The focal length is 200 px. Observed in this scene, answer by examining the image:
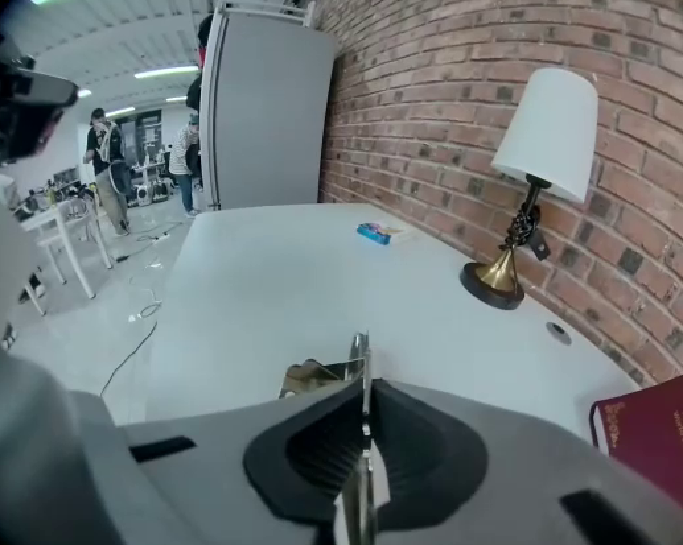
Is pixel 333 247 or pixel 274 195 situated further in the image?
pixel 274 195

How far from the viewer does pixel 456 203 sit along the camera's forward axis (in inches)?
17.83

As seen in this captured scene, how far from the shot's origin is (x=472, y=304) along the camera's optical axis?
27.9 centimetres

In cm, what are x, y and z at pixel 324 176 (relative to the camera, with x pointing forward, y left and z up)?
(110.9, 10.9, 56.2)

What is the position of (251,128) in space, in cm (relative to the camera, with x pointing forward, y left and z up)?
(72.9, 39.8, 61.1)

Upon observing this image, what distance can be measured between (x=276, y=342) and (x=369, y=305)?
125 millimetres

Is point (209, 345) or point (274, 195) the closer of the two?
point (209, 345)

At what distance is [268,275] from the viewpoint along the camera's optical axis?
11.75 inches

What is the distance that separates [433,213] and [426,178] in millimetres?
107

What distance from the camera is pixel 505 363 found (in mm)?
180

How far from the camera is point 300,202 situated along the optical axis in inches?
40.17

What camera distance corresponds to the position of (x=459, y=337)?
0.218 metres

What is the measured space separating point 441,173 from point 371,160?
0.335 m

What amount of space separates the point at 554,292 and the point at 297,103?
44.52 inches

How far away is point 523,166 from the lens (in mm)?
177

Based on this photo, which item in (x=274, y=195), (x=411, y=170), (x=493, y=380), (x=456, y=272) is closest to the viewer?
(x=493, y=380)

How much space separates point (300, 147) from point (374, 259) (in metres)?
0.801

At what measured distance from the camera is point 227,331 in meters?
0.201

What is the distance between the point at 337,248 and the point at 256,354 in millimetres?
260

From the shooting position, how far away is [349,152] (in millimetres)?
839

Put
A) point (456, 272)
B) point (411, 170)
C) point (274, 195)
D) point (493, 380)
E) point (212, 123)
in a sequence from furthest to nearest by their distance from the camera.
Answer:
point (274, 195) → point (212, 123) → point (411, 170) → point (456, 272) → point (493, 380)

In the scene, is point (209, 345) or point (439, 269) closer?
point (209, 345)

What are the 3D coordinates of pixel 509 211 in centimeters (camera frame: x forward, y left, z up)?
(33.6, -36.3, 14.0)
